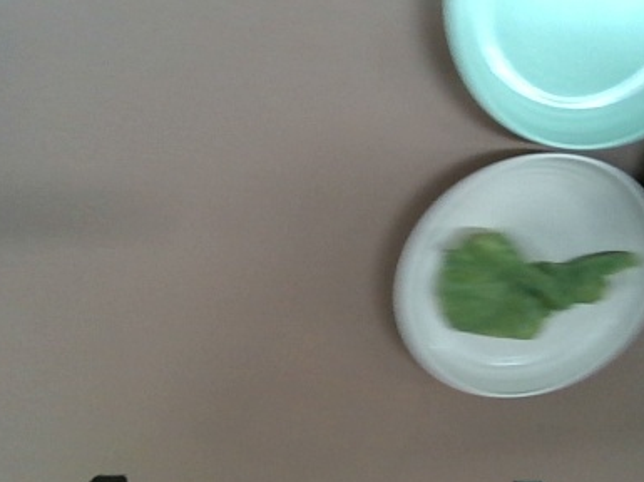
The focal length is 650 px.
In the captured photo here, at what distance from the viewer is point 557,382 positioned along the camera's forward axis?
0.50 meters

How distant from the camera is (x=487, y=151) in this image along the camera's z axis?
0.44 meters

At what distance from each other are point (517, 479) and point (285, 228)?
32.1cm

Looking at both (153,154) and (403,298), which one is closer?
(153,154)

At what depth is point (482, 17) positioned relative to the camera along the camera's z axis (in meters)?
0.39

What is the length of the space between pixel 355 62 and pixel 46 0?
0.606 ft

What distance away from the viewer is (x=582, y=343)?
1.633 feet

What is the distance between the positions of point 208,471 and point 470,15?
0.40 metres

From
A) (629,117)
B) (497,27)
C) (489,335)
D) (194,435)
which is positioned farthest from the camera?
(194,435)

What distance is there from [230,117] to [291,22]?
71 mm

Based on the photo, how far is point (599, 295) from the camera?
1.557 feet

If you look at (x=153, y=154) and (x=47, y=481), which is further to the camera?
(x=47, y=481)

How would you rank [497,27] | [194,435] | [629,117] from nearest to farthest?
[497,27]
[629,117]
[194,435]

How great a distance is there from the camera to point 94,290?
465 millimetres

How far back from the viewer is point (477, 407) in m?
0.53

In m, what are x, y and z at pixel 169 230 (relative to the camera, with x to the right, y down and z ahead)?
(-0.103, -0.007, 0.451)

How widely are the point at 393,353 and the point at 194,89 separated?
0.24m

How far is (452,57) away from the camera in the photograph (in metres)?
0.42

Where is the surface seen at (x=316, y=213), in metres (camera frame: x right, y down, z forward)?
(-0.003, -0.019, 0.453)

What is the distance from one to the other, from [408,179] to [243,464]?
0.900ft

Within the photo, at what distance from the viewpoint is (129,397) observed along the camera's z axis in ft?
1.65

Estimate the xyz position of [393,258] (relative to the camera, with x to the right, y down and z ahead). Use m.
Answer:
(0.053, 0.013, 0.472)

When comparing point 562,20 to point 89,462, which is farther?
point 89,462
